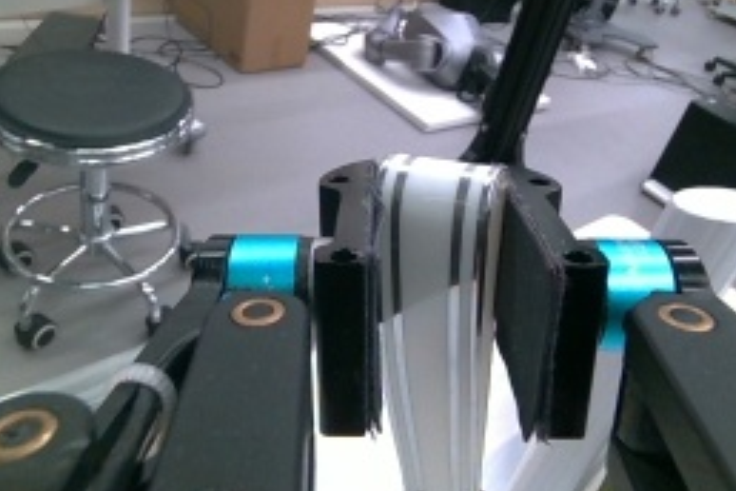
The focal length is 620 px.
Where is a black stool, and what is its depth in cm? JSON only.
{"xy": [87, 109], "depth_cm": 92.6}
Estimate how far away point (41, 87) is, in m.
0.949
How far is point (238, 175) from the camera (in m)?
1.644
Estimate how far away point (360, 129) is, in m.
1.999
